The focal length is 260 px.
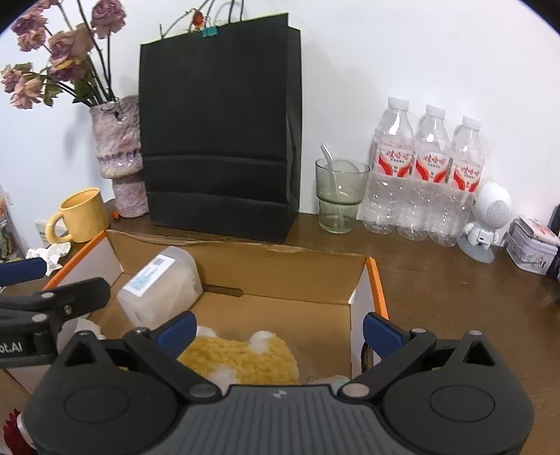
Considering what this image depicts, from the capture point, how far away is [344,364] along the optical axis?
0.223 m

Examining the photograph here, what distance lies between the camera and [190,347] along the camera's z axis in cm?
15.5

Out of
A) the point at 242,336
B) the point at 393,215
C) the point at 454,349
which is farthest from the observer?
the point at 393,215

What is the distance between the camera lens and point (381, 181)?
1.199 ft

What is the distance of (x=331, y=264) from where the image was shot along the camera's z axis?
0.838ft

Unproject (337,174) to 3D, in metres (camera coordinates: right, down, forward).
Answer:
(0.081, -0.111, 0.352)

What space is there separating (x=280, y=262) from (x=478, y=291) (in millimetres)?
297

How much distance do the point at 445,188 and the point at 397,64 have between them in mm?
210

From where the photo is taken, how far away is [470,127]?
285 mm

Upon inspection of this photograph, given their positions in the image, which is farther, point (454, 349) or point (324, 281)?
point (324, 281)

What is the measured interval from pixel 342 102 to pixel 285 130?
0.470 feet

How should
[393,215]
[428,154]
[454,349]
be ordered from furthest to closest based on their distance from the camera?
[393,215], [428,154], [454,349]

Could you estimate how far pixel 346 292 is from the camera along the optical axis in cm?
27.4

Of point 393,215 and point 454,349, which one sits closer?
point 454,349

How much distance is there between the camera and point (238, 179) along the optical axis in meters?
0.354

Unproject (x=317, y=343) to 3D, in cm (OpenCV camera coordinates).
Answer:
(3.6, 9.0, 24.4)

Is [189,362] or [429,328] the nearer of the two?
[189,362]

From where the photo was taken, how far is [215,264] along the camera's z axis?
0.280m

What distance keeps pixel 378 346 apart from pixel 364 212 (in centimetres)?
33.3

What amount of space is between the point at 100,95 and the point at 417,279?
1.937ft

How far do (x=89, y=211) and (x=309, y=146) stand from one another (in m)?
0.413

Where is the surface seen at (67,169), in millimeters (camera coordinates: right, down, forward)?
(-668, -259, 576)

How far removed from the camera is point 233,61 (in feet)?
0.865
